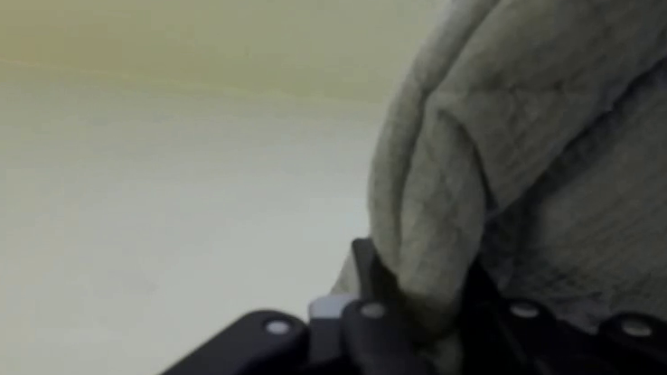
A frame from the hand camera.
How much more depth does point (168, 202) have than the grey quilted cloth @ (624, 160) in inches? 7.0 inches.
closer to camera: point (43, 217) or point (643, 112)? Point (643, 112).
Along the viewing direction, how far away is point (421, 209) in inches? 5.2 inches.
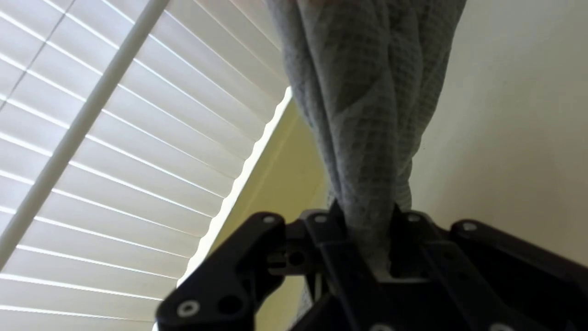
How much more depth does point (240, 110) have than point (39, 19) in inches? 4.2 inches.
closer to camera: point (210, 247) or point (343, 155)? Point (343, 155).
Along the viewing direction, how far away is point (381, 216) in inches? 4.9 inches.
